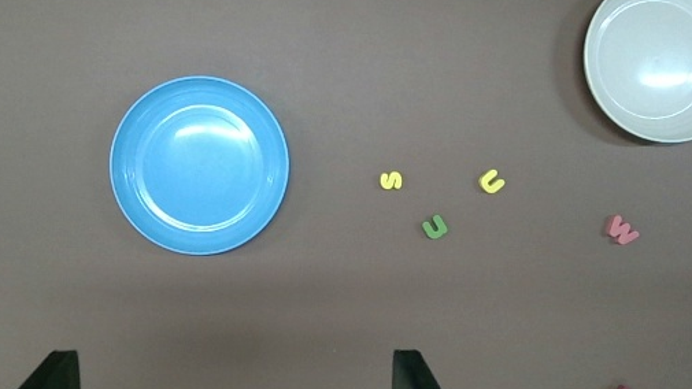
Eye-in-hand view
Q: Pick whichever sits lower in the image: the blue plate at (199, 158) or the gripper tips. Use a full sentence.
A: In the image, the gripper tips appear lower than the blue plate at (199, 158).
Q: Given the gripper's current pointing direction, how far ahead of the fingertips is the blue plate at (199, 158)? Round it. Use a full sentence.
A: In the gripper's forward direction, the gap from the tips to the blue plate at (199, 158) measures 0.44 meters.
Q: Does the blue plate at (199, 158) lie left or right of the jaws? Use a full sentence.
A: In this image, the blue plate at (199, 158) sits on the gripper's left.
